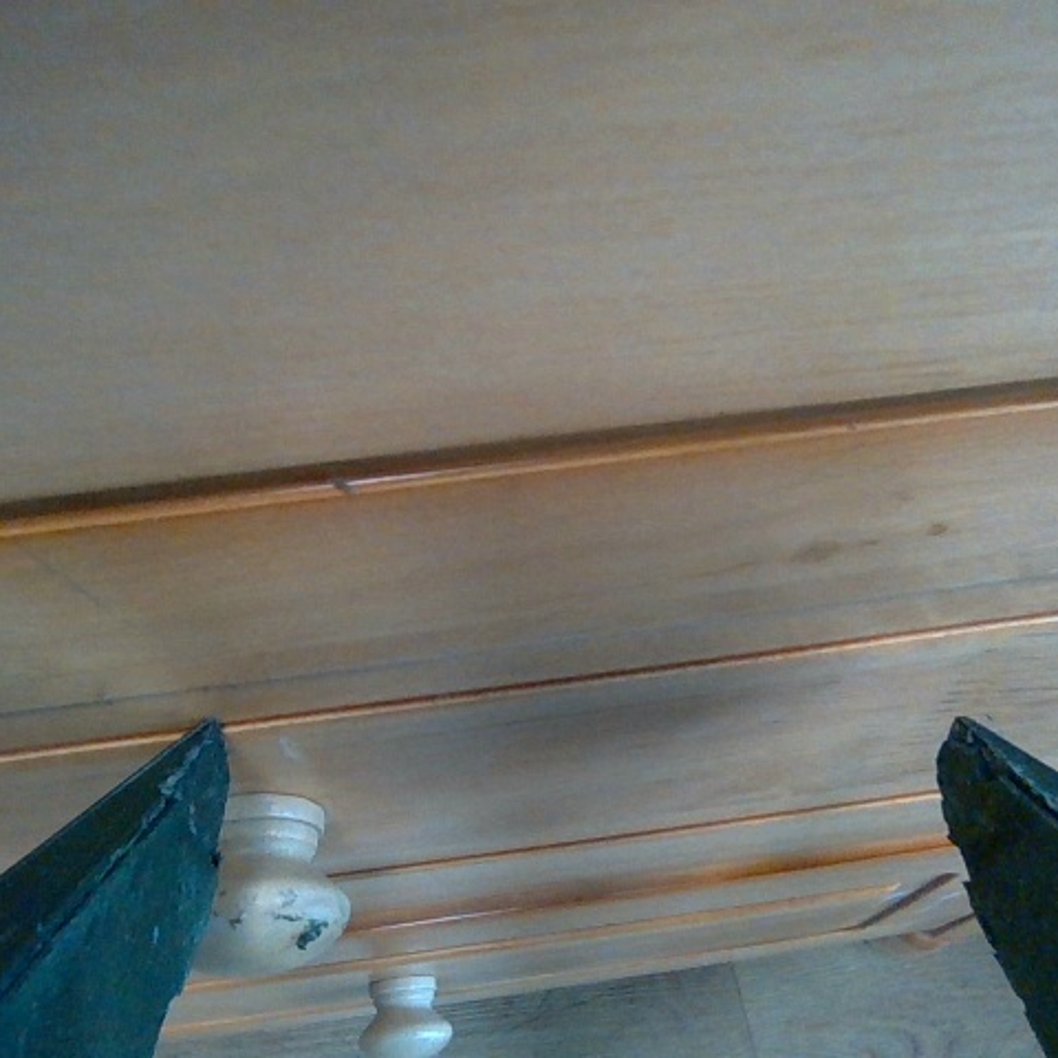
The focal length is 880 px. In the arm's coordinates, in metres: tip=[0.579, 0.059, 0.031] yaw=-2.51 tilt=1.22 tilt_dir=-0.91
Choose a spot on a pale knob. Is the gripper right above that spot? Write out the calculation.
Pale knob: at (261, 884)
Where the gripper would land: (562, 736)
Error right in the image ≈ -0.038 m
Error up in the image ≈ -0.011 m
Image right, in the arm's axes = (cos(yaw), sin(yaw)) = (cos(-2.51), sin(-2.51)) = (-0.807, -0.590)
Image up, in the arm's axes = (-sin(yaw), cos(yaw)) = (0.590, -0.807)
Move = error right × image right + error up × image up = -0.038 × (-0.807, -0.590) + (-0.011) × (0.590, -0.807) = (0.024, 0.031) m
Target = tip + move = (0.579, 0.059) + (0.024, 0.031) = (0.603, 0.090) m
Distance to move = √(0.024² + 0.031²) = 0.039 m
Lined up (within 0.02 m)? 0.039 ≥ 0.02, so no
